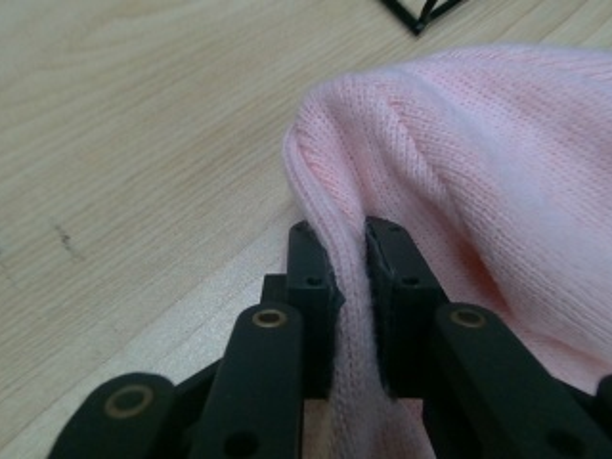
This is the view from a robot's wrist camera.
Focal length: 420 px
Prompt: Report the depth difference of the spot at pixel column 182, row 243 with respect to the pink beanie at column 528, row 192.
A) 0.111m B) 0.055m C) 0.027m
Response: C

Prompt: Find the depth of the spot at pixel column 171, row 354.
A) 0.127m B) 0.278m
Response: A

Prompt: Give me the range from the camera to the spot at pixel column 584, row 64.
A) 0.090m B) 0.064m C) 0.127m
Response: C

